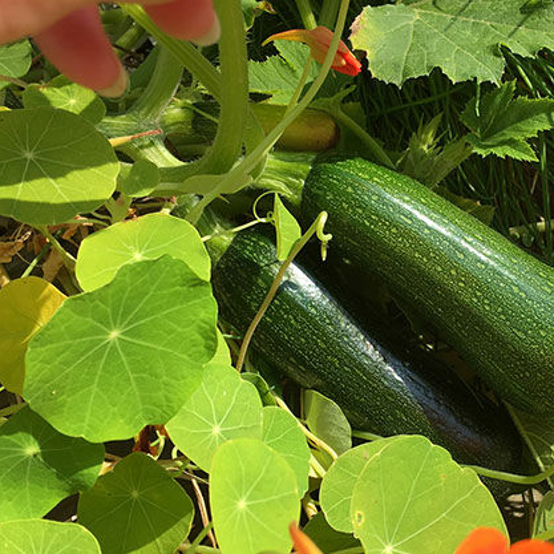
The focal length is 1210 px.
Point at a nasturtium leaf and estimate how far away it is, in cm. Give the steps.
Position in the image: (124, 352)
Endpoints: (41, 415), (210, 286)
Size in pixels = sqrt((210 - 41)**2 + (415 - 286)**2) = 213 px
Physical size ~ 9.0 cm
Depth = focal length * physical size / size in pixels = 1210 * 9.0 / 213 = 51.1 cm
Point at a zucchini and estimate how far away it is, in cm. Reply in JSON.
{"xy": [476, 288], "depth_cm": 67.2}
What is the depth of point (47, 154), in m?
0.545
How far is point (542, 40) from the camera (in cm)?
66.1
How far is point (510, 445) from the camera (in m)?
0.702
